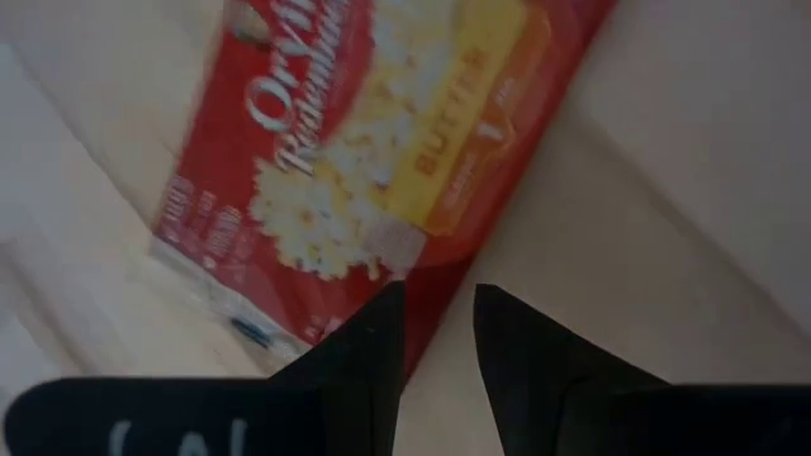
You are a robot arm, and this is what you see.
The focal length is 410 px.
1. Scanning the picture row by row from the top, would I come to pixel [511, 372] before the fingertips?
no
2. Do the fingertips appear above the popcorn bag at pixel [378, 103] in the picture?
no
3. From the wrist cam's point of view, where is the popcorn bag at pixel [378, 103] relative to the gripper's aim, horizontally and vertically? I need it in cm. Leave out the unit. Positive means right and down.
-1.8, -5.0
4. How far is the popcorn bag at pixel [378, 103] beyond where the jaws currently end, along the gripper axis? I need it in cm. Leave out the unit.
2.2
